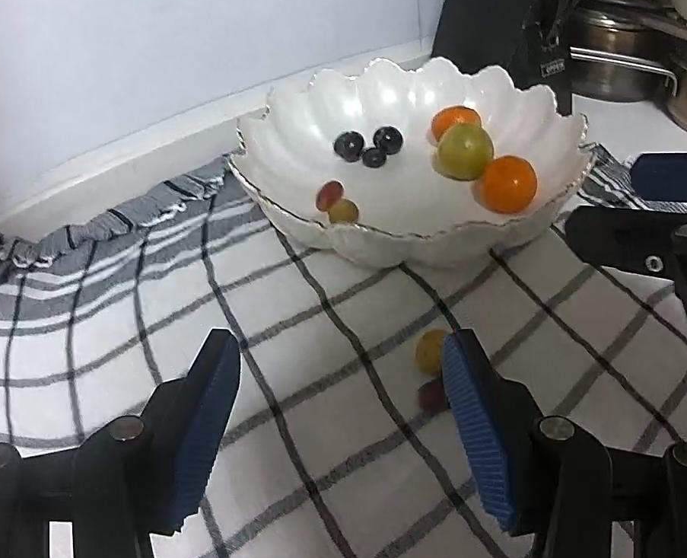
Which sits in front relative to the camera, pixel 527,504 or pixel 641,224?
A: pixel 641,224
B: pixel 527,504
B
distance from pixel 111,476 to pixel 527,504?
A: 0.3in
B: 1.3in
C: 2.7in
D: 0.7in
C
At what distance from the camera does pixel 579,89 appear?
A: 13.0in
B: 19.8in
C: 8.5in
B
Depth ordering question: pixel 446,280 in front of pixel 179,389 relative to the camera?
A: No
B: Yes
A
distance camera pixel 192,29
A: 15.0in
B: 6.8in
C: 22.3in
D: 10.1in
A
